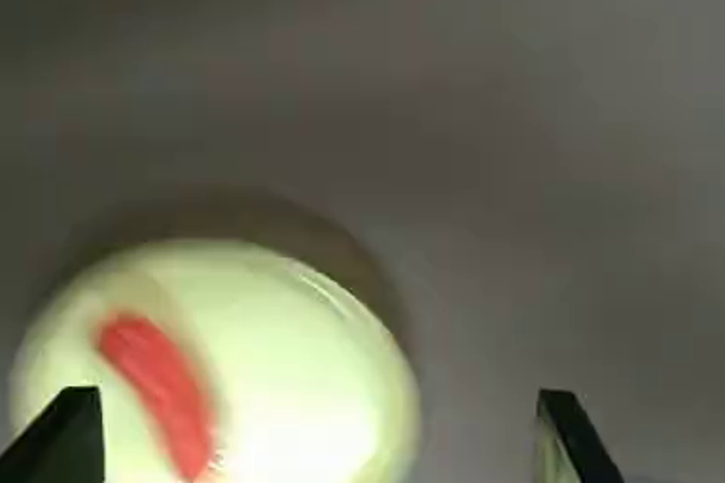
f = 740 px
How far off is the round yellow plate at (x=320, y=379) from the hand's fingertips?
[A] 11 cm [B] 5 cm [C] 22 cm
C
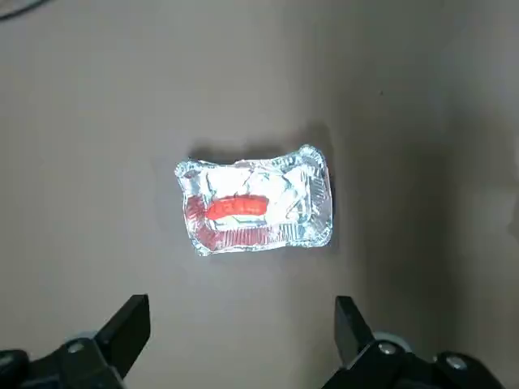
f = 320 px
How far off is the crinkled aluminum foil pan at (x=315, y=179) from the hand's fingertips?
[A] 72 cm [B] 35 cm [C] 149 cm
B
